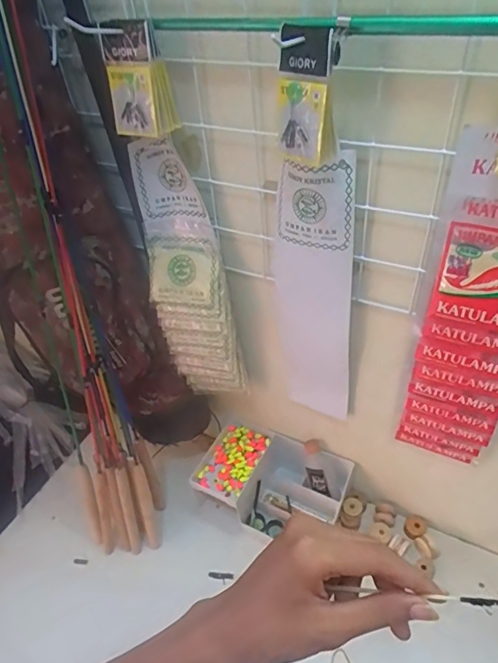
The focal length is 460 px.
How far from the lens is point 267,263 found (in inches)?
22.01

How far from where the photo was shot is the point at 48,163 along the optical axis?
478 millimetres

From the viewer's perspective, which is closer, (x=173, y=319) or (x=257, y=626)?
(x=257, y=626)

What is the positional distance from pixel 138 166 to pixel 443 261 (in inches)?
13.25

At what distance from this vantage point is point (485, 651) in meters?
0.616

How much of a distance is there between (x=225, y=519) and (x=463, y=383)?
0.495 metres

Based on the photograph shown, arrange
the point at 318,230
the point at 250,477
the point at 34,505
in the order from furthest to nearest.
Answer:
the point at 34,505 → the point at 250,477 → the point at 318,230

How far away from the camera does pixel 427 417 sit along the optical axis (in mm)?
569

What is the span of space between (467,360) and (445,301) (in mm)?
76

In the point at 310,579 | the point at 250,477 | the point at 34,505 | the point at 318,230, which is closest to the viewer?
the point at 310,579

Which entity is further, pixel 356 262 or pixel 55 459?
pixel 55 459

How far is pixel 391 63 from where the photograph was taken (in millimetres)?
368

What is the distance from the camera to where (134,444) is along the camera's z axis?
71.4 cm

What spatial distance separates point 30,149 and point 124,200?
0.189 m

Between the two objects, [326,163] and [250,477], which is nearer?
[326,163]

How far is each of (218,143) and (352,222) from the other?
17.0 centimetres

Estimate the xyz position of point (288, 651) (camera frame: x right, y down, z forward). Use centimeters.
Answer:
(2.4, 19.4, 28.1)

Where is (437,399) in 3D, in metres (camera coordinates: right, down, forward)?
(0.218, 0.078, 0.536)

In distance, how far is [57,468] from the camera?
871 mm

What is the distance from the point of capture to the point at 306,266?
51.2cm

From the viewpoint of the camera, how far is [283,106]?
1.245 ft

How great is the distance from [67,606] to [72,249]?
575mm

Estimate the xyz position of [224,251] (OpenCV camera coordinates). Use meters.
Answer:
(-0.031, -0.100, 0.579)
